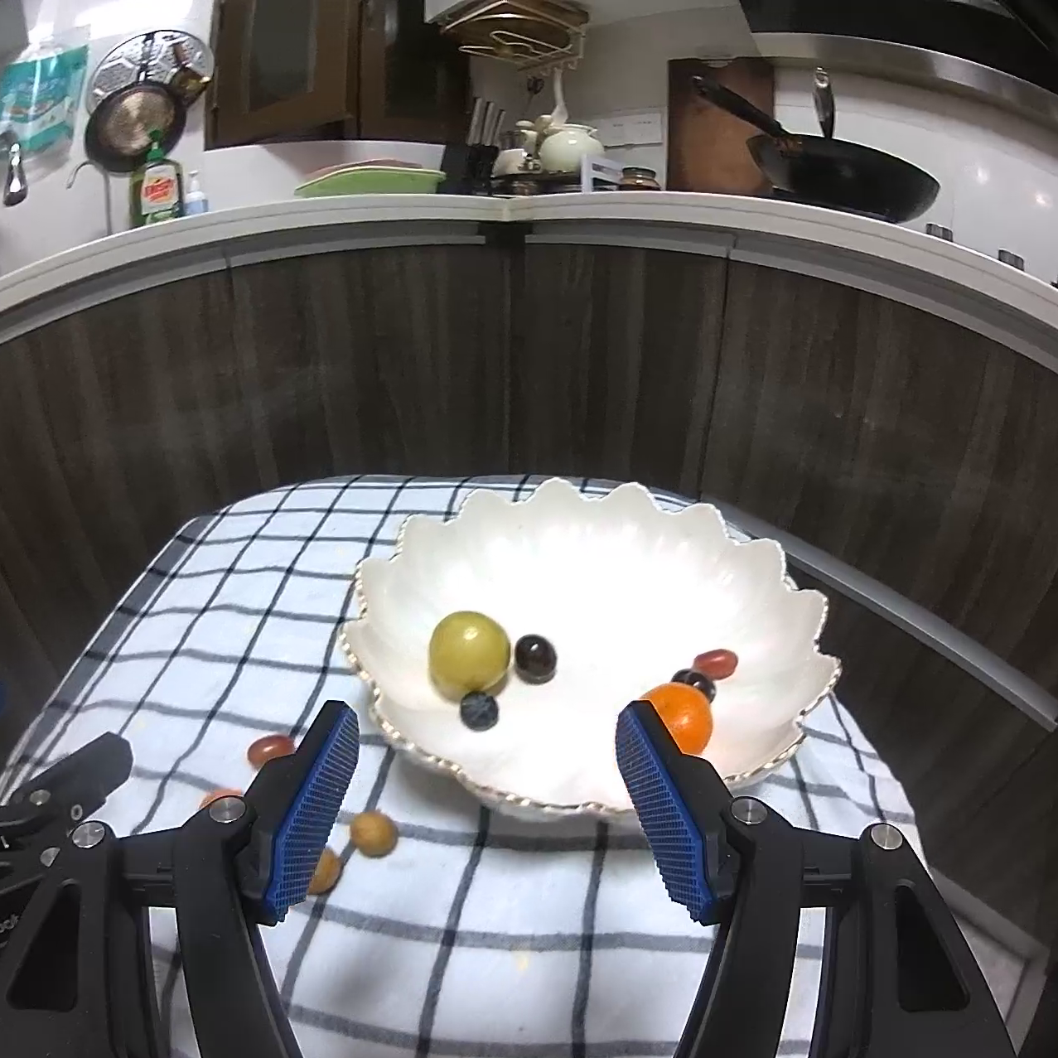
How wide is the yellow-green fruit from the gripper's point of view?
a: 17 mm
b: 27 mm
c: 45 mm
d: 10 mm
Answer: c
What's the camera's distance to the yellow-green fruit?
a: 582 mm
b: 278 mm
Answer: b
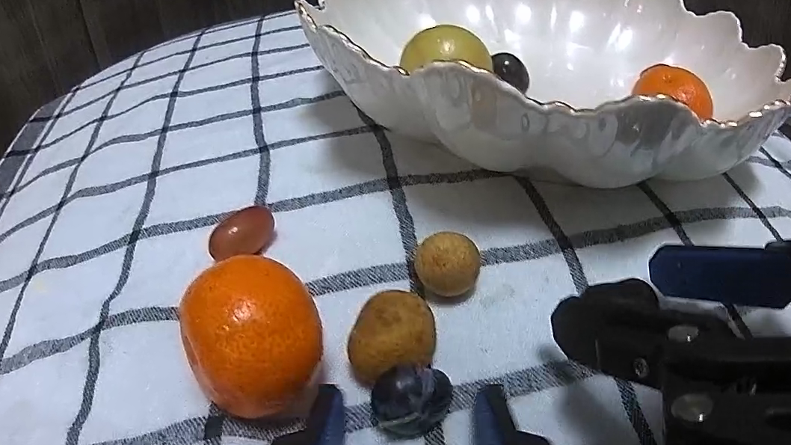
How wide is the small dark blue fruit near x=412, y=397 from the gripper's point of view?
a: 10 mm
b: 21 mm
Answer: b
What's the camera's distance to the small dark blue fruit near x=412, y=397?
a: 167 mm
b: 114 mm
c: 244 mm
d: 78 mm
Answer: b
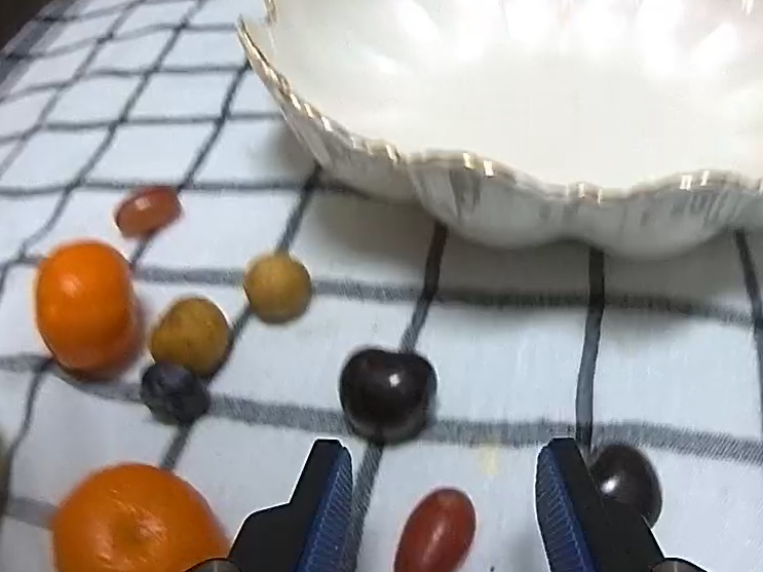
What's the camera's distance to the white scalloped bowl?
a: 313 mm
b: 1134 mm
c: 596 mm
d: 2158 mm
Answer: a
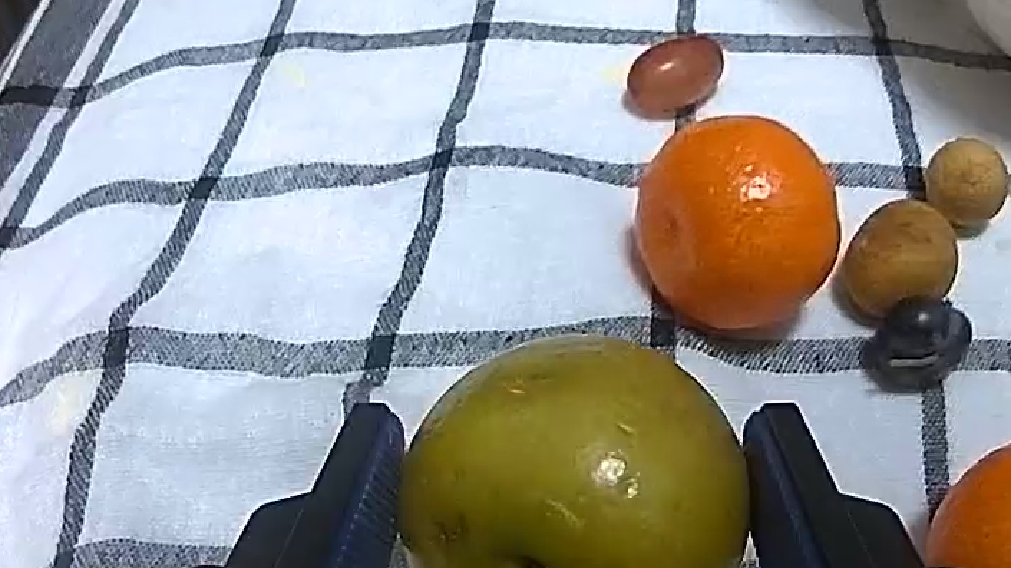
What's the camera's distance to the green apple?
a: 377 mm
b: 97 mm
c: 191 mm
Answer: b
